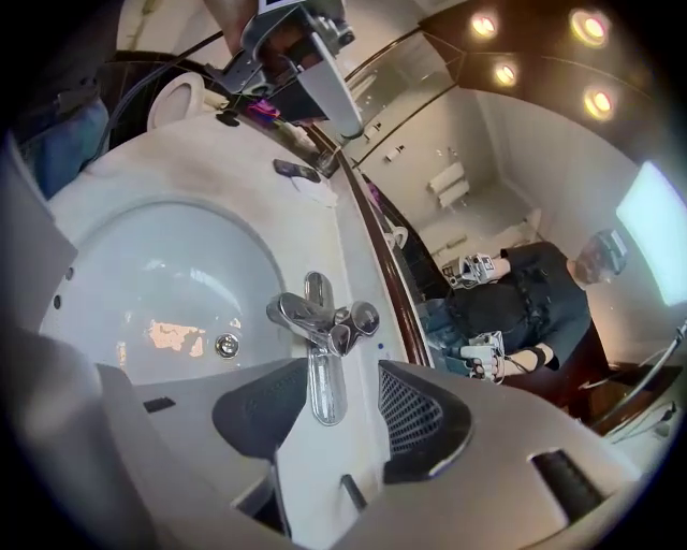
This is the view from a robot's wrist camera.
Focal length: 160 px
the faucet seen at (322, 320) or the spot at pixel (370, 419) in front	the faucet seen at (322, 320)
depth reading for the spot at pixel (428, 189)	1389 millimetres
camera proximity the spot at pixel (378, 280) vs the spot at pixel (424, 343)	the spot at pixel (424, 343)
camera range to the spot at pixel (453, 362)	615 millimetres
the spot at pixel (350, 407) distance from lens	228 millimetres
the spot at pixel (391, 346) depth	264 millimetres
